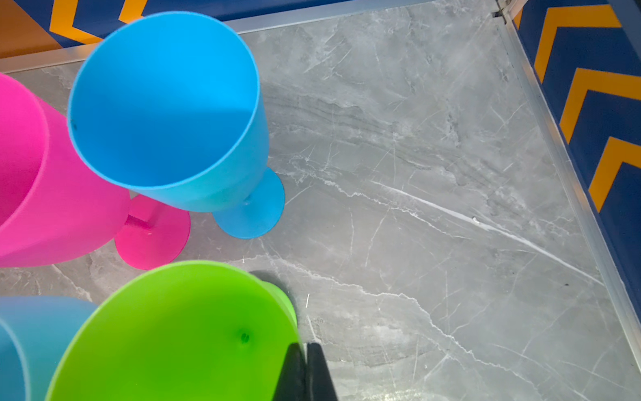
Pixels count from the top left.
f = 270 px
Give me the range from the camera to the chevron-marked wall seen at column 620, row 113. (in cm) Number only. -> 30.1
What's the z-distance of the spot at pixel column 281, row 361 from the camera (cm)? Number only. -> 13.8
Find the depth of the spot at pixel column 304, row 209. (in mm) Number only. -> 276
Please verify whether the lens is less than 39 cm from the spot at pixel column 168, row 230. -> yes
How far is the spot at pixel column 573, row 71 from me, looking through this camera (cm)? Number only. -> 33.8
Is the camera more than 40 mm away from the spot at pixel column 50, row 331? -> yes
